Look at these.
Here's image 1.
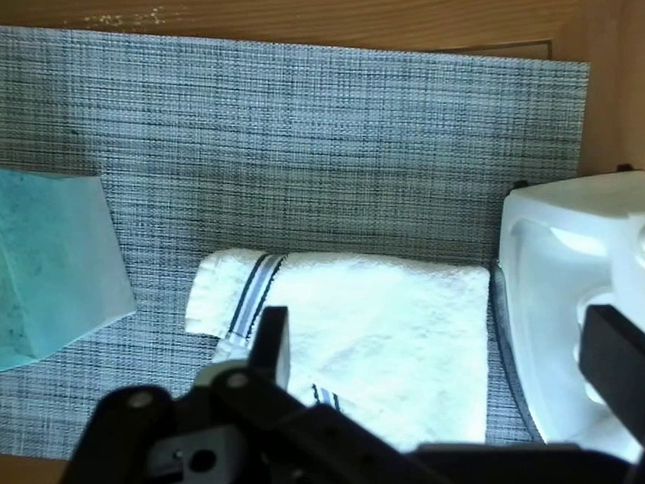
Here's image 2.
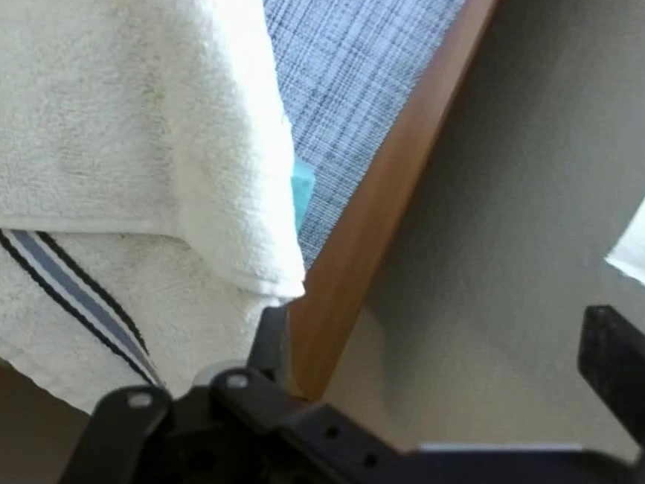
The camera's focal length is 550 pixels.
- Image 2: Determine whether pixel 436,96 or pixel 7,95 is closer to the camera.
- pixel 7,95
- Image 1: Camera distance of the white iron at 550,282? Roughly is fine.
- about 35 cm
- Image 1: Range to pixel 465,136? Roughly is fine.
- about 40 cm
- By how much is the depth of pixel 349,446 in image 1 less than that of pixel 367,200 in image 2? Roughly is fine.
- 30 cm
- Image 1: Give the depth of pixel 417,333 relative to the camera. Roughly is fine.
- about 38 cm
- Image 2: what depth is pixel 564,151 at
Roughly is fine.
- about 38 cm
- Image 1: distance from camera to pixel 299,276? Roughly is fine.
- about 38 cm
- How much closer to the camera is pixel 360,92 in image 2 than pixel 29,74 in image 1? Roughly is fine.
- 6 cm
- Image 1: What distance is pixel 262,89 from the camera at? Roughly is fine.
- about 41 cm
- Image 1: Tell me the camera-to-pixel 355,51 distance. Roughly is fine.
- about 40 cm
